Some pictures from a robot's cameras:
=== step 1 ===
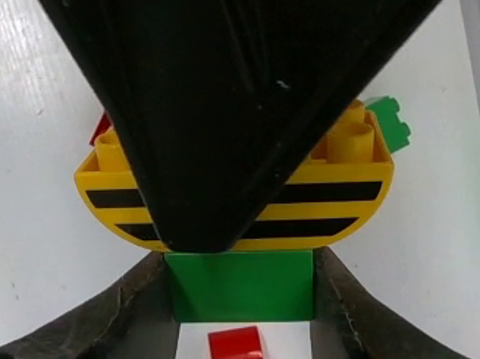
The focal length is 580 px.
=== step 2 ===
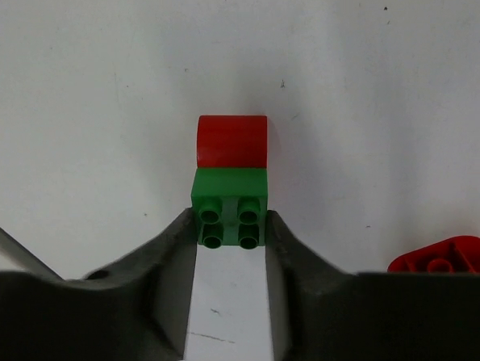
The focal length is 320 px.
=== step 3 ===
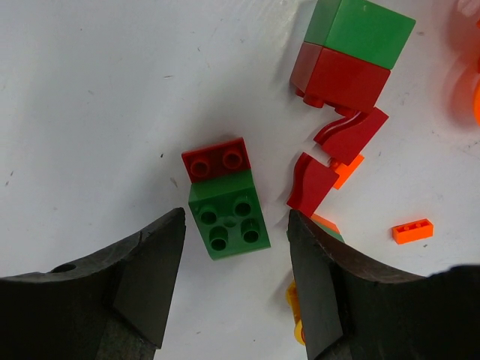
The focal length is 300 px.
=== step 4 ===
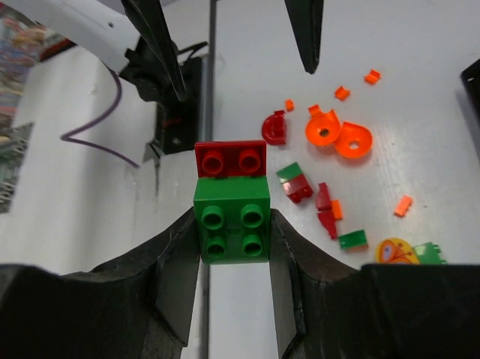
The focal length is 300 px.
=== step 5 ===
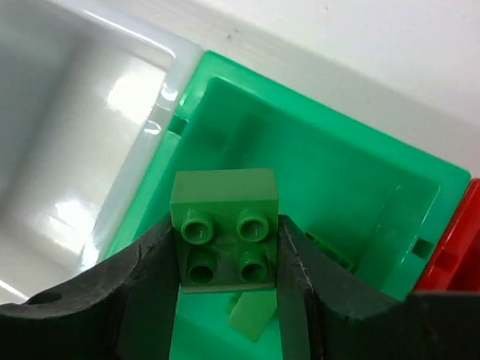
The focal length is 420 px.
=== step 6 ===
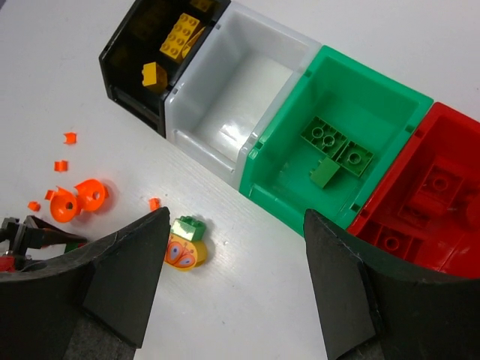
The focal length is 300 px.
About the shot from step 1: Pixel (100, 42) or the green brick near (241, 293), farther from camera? The green brick near (241, 293).
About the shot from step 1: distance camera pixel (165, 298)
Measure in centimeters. ~12.7 cm.
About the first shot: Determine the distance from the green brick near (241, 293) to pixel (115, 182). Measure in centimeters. ~3.9 cm.
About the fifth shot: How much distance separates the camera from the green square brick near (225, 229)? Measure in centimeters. ~12.7 cm.
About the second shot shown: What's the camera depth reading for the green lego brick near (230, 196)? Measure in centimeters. ~12.8 cm.
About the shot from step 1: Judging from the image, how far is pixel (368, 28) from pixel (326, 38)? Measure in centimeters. ~0.5 cm.
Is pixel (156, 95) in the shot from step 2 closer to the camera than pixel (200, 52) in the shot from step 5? Yes.
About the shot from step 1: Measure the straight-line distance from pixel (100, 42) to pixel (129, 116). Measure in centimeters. ~1.2 cm.
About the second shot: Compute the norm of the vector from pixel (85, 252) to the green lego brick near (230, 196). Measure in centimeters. ~14.2 cm.
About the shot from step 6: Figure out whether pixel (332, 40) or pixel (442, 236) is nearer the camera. Pixel (442, 236).
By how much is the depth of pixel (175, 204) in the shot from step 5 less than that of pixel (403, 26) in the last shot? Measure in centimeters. 23.5 cm.
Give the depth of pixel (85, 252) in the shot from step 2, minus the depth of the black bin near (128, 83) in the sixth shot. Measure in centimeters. -20.7 cm.
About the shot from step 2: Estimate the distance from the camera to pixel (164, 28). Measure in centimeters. ~12.5 cm.
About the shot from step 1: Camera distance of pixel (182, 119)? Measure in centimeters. ~8.1 cm.
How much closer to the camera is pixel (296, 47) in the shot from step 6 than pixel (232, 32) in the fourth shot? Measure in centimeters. 25.0 cm.
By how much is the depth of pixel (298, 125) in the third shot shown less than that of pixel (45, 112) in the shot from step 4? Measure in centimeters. 58.9 cm.
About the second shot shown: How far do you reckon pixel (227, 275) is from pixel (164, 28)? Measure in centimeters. ~16.6 cm.
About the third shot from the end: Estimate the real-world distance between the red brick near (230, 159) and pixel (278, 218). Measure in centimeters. ~3.4 cm.
